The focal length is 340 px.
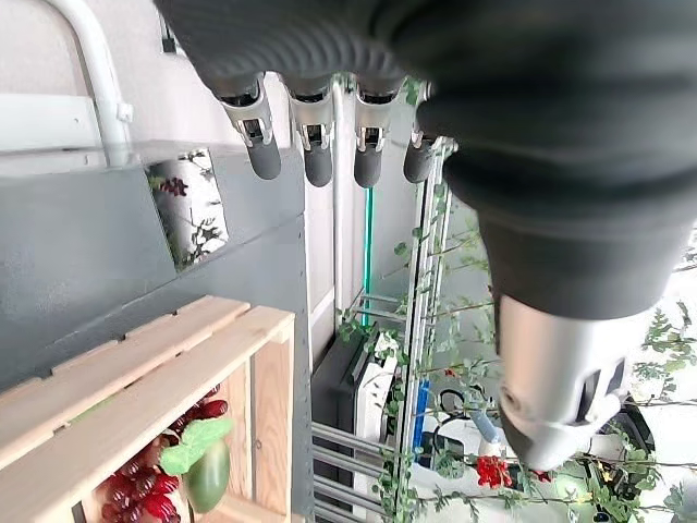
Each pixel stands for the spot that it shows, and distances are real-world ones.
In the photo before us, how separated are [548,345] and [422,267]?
1011 mm

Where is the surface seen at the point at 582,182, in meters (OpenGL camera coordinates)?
(0.035, 0.015, -0.053)

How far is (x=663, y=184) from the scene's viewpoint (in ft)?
0.165

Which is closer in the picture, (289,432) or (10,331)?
(10,331)

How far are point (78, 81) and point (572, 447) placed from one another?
2.912ft

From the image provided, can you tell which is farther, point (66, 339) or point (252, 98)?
point (66, 339)

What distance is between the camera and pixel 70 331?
28.5 centimetres

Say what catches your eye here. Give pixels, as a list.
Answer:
- thin green light strip (368, 235)

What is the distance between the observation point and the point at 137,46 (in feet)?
2.659

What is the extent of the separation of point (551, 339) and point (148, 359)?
0.326 metres

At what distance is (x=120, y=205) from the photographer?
31.3 centimetres

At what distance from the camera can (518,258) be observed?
0.067 metres

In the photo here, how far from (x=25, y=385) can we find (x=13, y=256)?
0.097 metres

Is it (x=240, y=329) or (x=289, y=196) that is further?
(x=289, y=196)

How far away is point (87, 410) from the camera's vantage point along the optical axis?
25.3cm

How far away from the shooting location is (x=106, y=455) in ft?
0.732

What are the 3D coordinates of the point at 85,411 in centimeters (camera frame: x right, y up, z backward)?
(-19.9, -9.7, -25.2)

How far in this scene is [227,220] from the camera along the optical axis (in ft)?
1.519
